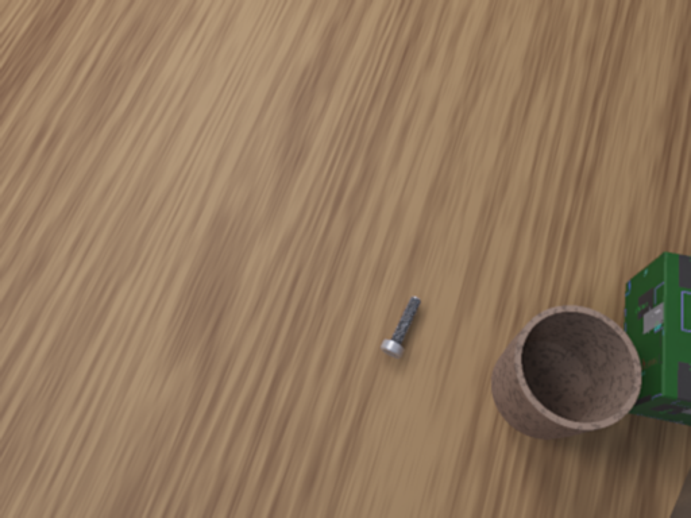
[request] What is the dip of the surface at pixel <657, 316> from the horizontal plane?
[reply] 88°.
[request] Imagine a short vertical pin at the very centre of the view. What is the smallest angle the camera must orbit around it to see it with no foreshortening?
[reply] 68°.
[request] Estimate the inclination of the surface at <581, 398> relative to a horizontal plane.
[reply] 0°.
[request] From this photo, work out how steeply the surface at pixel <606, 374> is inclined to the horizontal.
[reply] 88°.
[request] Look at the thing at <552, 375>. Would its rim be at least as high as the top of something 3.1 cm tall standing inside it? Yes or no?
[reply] Yes.
